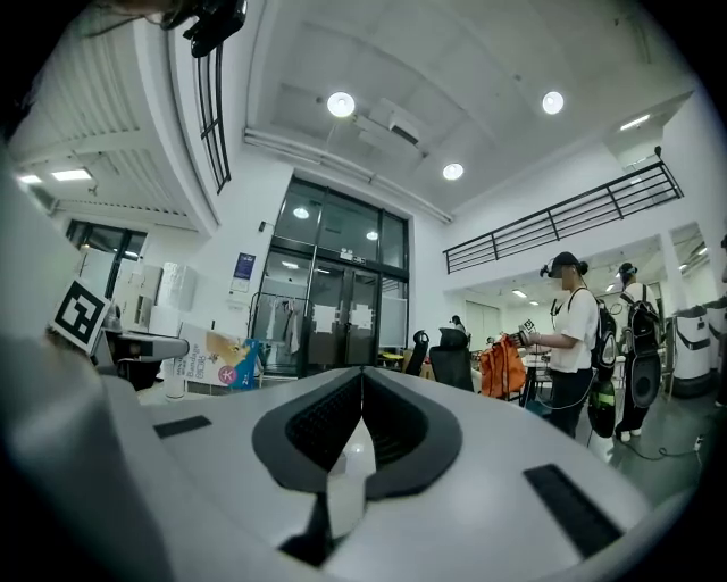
(1) how far point [439, 351] from point [431, 318]
Options: 5.86 m | 3.25 m
Solution: 3.25 m
(2) Tell me the distance from the camera to point [431, 318].
Options: 4.14 m | 2.09 m
Solution: 4.14 m
(3) If you measured straight from point [316, 330] to point [287, 287] with a ruler, what would you get?
Options: 1.44 m | 0.67 m | 0.98 m | 0.46 m
Solution: 0.98 m
(4) Estimate how far from the lens point [506, 248] is.
Options: 3.26 m | 2.19 m
Solution: 3.26 m
(5) Distance of point [316, 330] from the lens?
Options: 9.49 m | 3.16 m | 16.43 m | 5.48 m
Solution: 3.16 m
